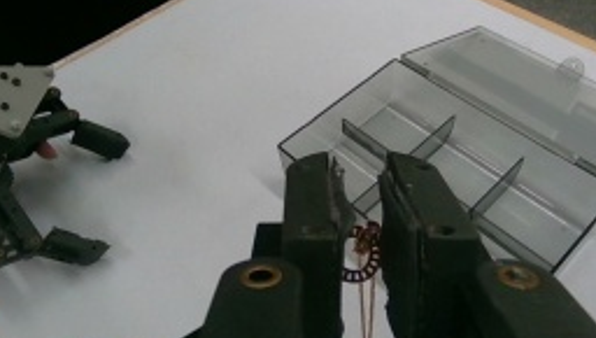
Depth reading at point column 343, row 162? 38.9 cm
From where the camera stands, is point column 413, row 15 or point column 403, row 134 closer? point column 403, row 134
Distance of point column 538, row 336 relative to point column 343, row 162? 33.2 cm
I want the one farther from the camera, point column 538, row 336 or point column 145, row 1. point column 145, row 1
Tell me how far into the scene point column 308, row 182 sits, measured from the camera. 9.6 cm
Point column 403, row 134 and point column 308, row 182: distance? 31.5 cm
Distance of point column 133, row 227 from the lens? 37.6 cm
